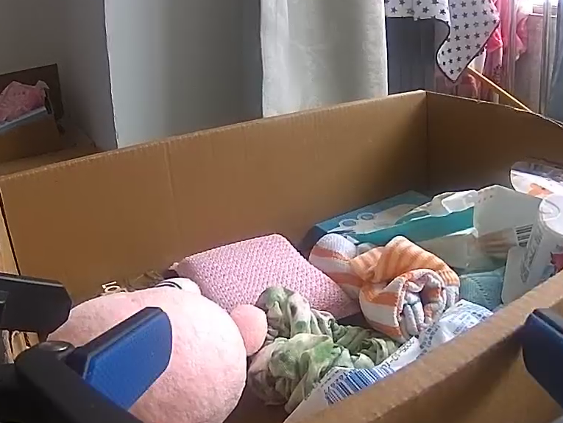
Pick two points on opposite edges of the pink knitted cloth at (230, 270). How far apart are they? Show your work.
Physical span ≈ 10.2 cm
Opposite edges: (173, 267), (329, 277)
Apparent span = √((329 − 173)² + (277 − 267)²) = 156 px
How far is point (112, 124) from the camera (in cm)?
65.6
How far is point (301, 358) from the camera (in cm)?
25.6
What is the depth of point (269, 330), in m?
0.285
